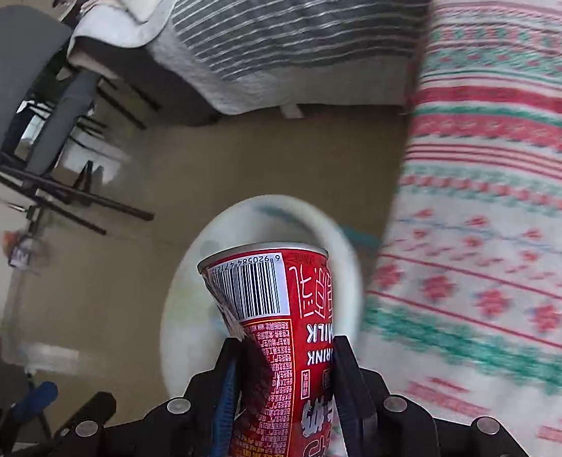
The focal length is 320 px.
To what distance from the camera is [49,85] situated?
164.0 cm

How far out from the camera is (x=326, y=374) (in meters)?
0.098

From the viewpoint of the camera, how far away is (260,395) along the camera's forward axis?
0.094m

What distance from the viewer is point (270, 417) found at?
0.090 meters

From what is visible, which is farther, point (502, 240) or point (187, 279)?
point (187, 279)

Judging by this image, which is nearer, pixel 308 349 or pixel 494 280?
pixel 308 349

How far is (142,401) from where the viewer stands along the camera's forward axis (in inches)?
26.35

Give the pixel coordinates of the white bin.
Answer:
(335,254)

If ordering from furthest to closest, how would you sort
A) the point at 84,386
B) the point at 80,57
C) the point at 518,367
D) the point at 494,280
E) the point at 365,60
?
the point at 84,386, the point at 80,57, the point at 365,60, the point at 494,280, the point at 518,367

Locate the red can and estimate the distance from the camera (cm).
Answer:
(279, 357), 9.5 cm

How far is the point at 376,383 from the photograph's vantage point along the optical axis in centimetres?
8.3

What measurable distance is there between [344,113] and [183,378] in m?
0.587

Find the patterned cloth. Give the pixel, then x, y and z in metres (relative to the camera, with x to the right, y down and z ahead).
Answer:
(540, 265), at (0.119, 0.012, 0.108)

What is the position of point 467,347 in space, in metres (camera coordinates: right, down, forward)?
(0.083, 0.051, 0.115)

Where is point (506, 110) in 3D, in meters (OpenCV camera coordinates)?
(0.130, -0.074, 0.140)

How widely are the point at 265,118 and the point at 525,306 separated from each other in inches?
30.02

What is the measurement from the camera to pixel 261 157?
0.731 meters

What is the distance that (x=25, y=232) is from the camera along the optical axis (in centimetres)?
232.2

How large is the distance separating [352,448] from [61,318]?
1572 millimetres

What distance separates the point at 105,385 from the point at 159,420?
39.16 inches
